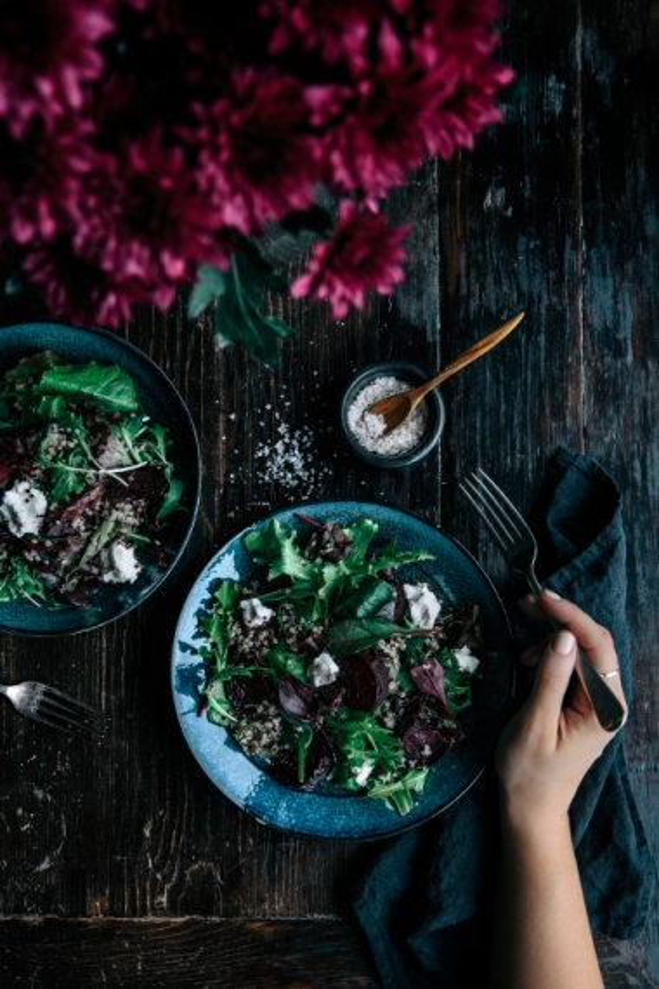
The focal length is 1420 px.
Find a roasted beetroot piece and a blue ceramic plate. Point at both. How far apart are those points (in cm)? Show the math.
Roasted beetroot piece: pixel (427, 731), depth ≈ 97.1 cm
Blue ceramic plate: pixel (349, 807), depth ≈ 98.9 cm
Offset in the image plane ≈ 7.7 cm
Depth offset = 98.9 - 97.1 = 1.8 cm
Distance = √(offset in the image plane² + depth offset²) = √(7.7² + 1.8²) = 7.9 cm
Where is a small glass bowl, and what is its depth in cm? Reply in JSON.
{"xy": [413, 382], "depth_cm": 99.2}
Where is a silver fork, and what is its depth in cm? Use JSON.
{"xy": [526, 566], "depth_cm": 97.0}
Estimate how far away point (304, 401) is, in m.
1.010
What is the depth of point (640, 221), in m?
1.022
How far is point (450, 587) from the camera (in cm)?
98.9
